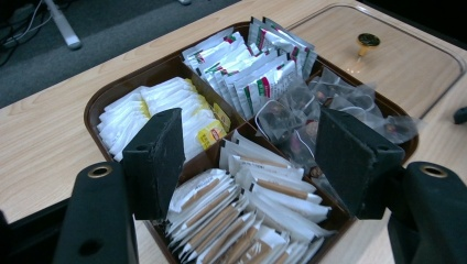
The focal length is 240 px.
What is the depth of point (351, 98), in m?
0.247
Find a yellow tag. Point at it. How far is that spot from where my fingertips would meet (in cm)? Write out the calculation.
Where the fingertips would meet: pixel (254, 136), depth ≈ 11.2 cm
Yellow tag: pixel (212, 133), depth ≈ 26.2 cm
Forward = object depth − fingertip depth = 26.2 − 11.2 = 15.0 cm
Right of the fingertips ≈ -3.4 cm
Down from the fingertips ≈ 0.0 cm
Total distance = √(forward² + right² + down²) = √(15.0² + (-3.4)² + 0.0²) = 15.4 cm
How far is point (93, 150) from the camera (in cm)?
28.1
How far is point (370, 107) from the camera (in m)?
0.242
